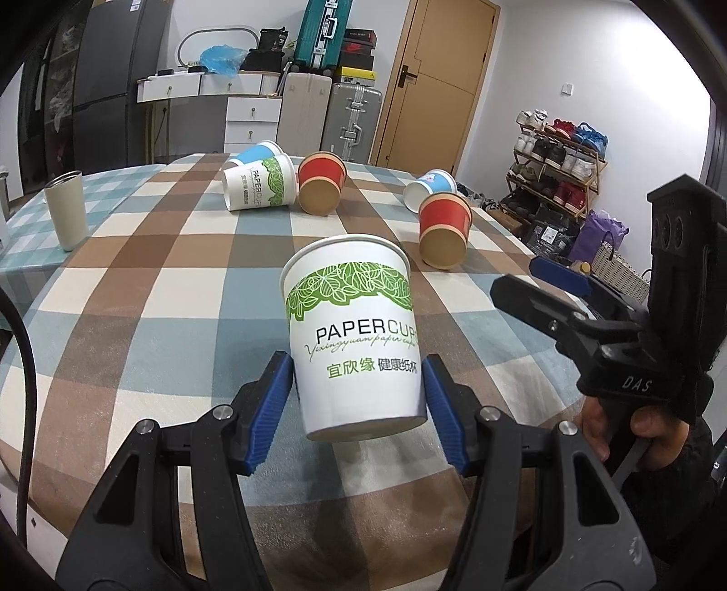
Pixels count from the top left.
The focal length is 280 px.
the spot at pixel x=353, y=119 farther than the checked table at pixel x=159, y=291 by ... 1.42 m
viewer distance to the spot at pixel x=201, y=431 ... 0.06 m
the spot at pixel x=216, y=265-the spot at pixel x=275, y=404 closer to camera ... the spot at pixel x=275, y=404
